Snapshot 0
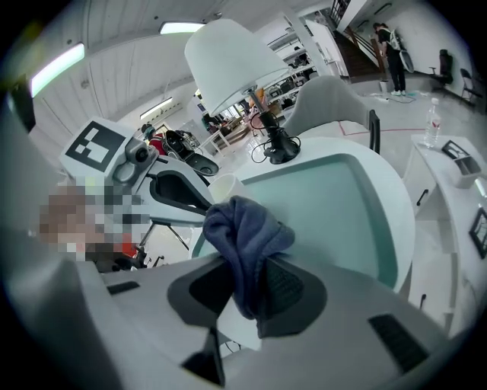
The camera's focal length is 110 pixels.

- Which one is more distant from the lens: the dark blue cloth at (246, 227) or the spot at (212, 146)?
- That's the spot at (212, 146).
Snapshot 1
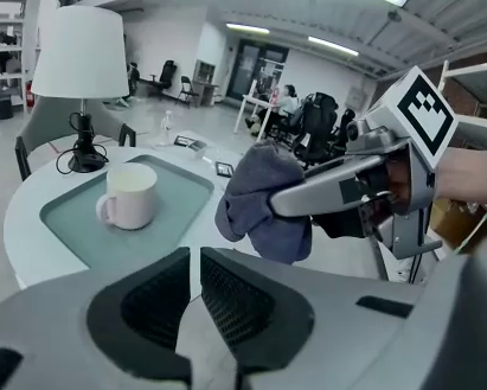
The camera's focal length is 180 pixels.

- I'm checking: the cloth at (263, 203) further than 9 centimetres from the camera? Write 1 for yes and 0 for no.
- 1
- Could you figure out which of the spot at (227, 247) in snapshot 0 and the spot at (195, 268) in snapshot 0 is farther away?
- the spot at (227, 247) in snapshot 0
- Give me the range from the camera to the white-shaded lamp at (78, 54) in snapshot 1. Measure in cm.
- I'd say 15.1 centimetres.
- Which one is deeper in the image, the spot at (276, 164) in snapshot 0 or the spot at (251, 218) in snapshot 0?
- The spot at (276, 164) in snapshot 0 is the farther one.
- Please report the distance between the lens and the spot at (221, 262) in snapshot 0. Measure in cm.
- The camera is 7.7 centimetres from the spot at (221, 262) in snapshot 0.
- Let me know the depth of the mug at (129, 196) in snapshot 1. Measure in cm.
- Depth: 22.9 centimetres.
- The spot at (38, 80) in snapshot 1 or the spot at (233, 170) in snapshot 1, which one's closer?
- The spot at (38, 80) in snapshot 1, I think.
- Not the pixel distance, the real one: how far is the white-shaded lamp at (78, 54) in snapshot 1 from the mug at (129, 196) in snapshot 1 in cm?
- Roughly 25.8 centimetres.
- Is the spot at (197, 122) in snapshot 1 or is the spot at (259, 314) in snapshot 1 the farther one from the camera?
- The spot at (197, 122) in snapshot 1 is more distant.
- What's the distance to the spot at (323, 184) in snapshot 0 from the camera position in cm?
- The spot at (323, 184) in snapshot 0 sits about 18.4 centimetres away.
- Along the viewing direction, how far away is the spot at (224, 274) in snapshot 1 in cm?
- It's about 9.6 centimetres away.
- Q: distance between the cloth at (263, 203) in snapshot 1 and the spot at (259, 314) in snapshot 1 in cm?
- It's about 10.5 centimetres.
